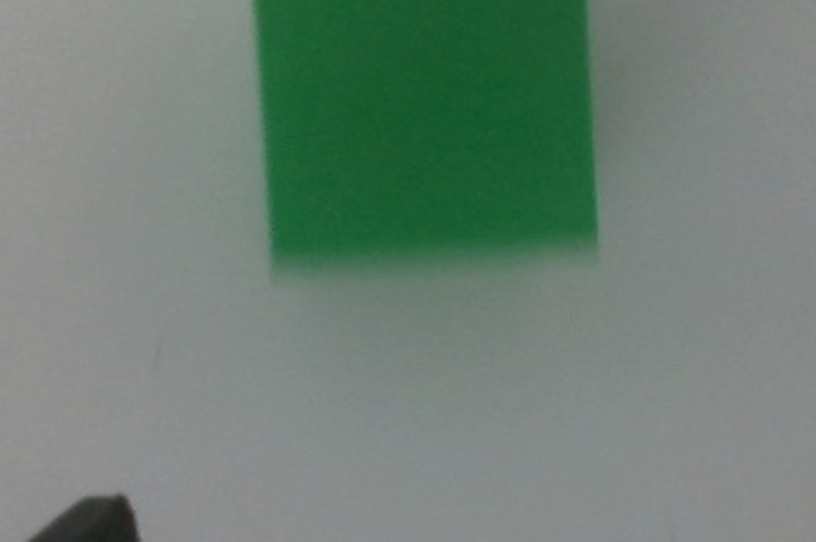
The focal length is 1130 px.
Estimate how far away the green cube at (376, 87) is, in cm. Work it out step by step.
Physical size ~ 4.9 cm
Opposite edges: (260, 94), (588, 76)
Size in the image = sqrt((588 - 260)**2 + (94 - 76)**2) = 328 px
Distance from the camera = focal length * physical size / size in the image = 1130 * 4.9 / 328 = 16.9 cm
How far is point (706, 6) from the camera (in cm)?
22.5
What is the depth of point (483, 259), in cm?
22.3
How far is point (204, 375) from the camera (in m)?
0.220
